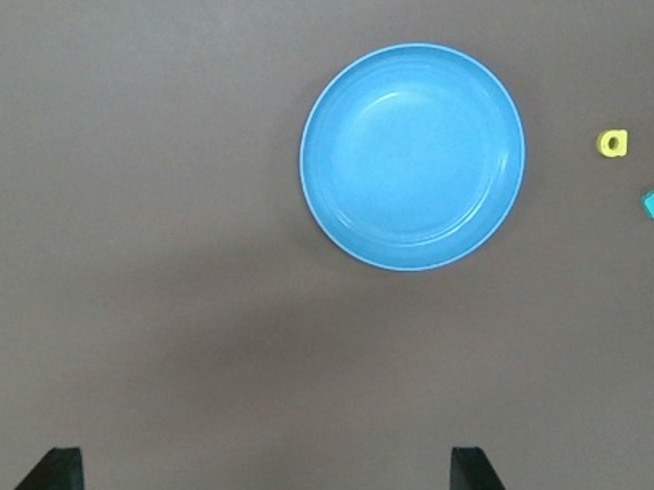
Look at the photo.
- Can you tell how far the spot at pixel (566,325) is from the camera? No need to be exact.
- 61 centimetres
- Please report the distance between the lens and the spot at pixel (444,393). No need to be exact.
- 62 centimetres
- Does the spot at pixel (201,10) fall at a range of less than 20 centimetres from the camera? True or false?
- False
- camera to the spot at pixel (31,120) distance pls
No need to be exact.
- 52 centimetres
